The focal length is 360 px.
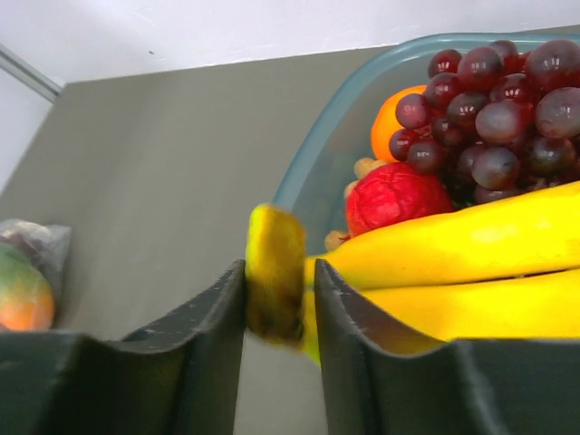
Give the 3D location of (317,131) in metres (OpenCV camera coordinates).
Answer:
(0.022, -0.069, 0.276)

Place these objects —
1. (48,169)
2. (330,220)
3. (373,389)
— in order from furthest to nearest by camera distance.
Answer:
1. (48,169)
2. (330,220)
3. (373,389)

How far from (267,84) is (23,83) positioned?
0.564 metres

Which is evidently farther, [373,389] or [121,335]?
[121,335]

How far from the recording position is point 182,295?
366 mm

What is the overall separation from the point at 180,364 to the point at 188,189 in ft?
1.287

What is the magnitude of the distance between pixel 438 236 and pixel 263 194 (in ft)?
0.775

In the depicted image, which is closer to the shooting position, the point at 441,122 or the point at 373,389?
the point at 373,389

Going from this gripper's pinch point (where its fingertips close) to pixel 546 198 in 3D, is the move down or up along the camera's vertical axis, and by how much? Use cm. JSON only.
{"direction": "up", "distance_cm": 2.9}

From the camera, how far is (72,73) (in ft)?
2.158

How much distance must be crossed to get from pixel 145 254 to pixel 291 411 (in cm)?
24.4

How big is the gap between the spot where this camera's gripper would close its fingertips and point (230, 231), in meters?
0.232

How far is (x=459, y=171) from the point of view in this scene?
0.189 metres

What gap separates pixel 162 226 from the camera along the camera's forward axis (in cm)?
41.9

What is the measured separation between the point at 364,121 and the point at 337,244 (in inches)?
4.00

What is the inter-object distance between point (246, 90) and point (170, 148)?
0.127m

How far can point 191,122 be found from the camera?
475 millimetres

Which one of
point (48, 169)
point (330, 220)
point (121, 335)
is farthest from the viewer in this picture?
point (48, 169)

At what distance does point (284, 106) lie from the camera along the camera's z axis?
414 millimetres

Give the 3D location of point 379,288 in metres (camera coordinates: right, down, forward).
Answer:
(0.044, 0.034, 0.176)

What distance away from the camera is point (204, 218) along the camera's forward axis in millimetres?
396

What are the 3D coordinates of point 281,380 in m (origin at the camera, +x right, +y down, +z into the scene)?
(-0.007, 0.131, 0.290)

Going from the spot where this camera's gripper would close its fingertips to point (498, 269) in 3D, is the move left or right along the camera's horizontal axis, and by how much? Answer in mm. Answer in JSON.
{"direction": "right", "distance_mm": 92}

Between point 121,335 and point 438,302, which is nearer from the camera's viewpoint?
point 438,302

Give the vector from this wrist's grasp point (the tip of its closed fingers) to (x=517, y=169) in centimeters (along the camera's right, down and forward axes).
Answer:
(10.8, -4.4, 1.2)

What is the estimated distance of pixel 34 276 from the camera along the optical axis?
0.406m

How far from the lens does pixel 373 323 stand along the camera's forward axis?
84 mm
